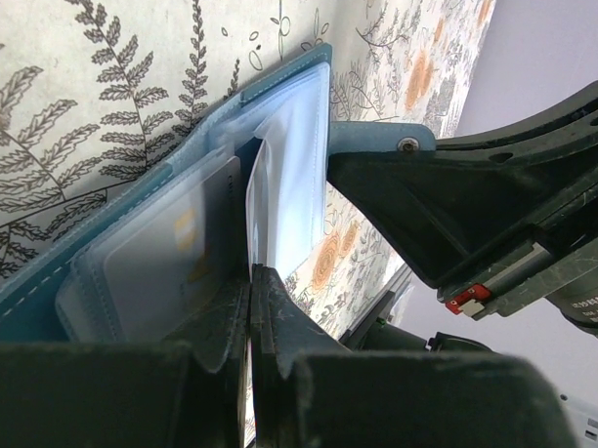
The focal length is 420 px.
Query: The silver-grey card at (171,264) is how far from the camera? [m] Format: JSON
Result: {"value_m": 0.117}
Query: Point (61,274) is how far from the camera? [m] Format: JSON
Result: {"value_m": 0.087}
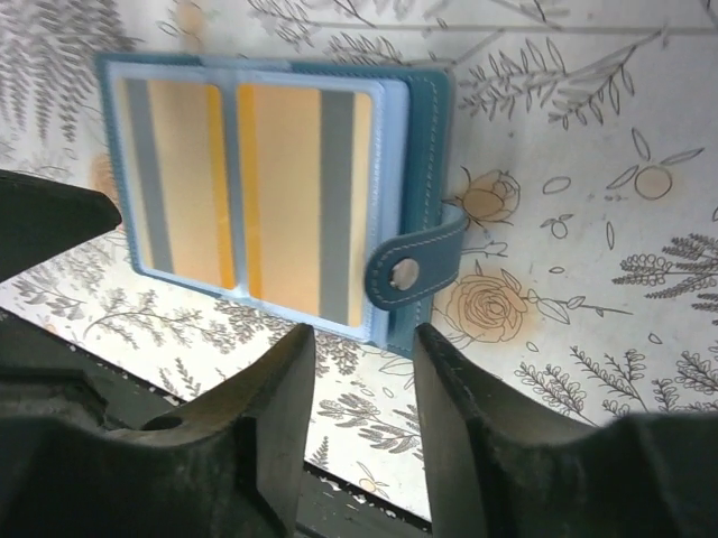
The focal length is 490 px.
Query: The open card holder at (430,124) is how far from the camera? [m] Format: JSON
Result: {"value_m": 0.151}
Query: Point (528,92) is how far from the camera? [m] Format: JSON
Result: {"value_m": 0.142}
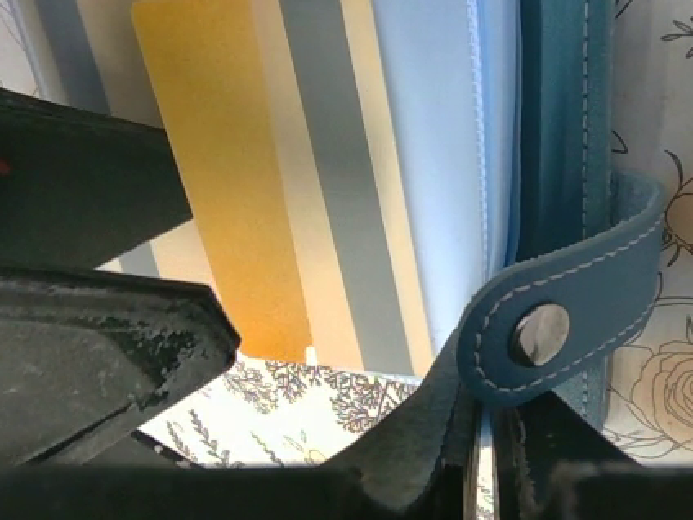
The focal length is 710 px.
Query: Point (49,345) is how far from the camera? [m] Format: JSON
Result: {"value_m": 0.110}
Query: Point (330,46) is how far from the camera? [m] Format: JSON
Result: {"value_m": 0.126}
